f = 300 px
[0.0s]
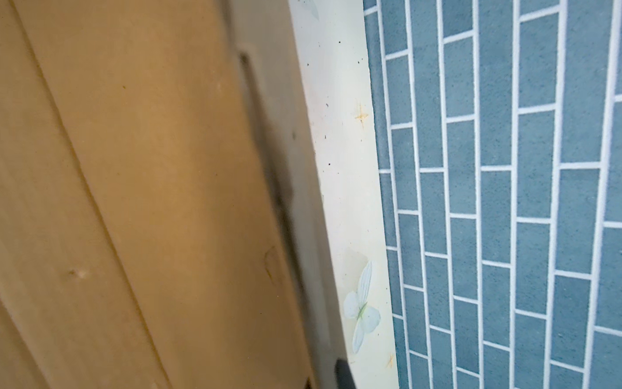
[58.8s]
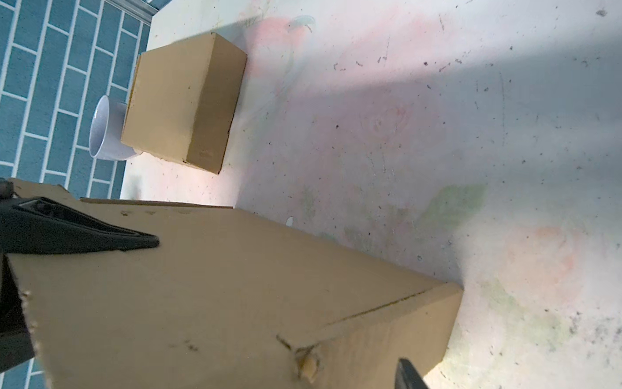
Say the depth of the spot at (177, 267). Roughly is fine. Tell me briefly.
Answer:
Looks like 17 centimetres.
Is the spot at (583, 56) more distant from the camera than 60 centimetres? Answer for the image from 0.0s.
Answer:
no
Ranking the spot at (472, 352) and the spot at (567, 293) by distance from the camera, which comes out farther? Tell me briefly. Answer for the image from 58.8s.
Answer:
Probably the spot at (472, 352).
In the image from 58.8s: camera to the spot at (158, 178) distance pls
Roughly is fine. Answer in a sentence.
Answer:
Its depth is about 58 centimetres.
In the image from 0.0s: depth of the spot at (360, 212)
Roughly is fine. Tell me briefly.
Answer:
41 centimetres from the camera.
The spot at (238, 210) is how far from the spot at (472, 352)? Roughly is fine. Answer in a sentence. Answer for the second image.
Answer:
It comes to 28 centimetres.
